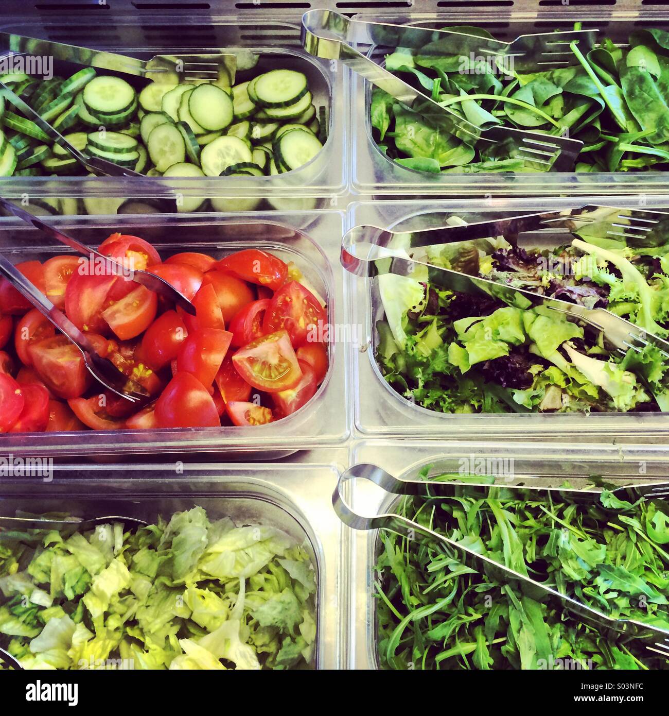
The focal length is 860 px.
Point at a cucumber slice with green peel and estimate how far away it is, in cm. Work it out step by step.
Pixel: (280, 88)
Opposite edges: (254, 91), (307, 84)
Span in pixels = sqrt((307 - 254)^2 + (91 - 84)^2) = 53 px
True span: about 4.5 cm
Depth = focal length * true span / span in pixels = 860 * 4.5 / 53 = 73.0 cm
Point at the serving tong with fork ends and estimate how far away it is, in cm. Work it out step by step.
Pixel: (463, 44)
Opposite edges: (302, 23), (581, 143)
Span in pixels = sqrt((581 - 302)^2 + (143 - 23)^2) = 304 px
True span: about 23.9 cm
Depth = focal length * true span / span in pixels = 860 * 23.9 / 304 = 67.6 cm
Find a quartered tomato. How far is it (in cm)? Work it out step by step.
Pixel: (256, 268)
Opposite edges: (220, 260), (287, 275)
Span in pixels = sqrt((287 - 220)^2 + (275 - 260)^2) = 69 px
True span: about 5.0 cm
Depth = focal length * true span / span in pixels = 860 * 5.0 / 69 = 62.3 cm
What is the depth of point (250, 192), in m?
0.656
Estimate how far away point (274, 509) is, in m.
0.597
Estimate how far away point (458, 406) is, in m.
0.614
